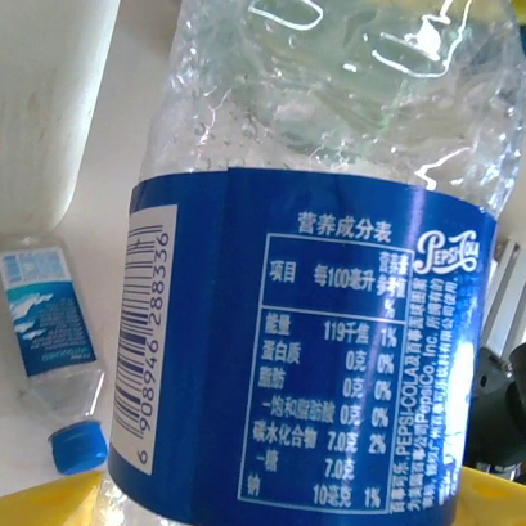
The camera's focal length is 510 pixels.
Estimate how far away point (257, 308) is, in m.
0.061
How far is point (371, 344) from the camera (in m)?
0.061
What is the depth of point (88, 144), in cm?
46.5
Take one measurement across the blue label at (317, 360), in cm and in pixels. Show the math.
Real size ≈ 5.0 cm
Edge pixels: (122, 336), (471, 380)
Size in pixels = √((471 − 122)² + (380 − 336)²) = 352 px
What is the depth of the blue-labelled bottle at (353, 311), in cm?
7.4
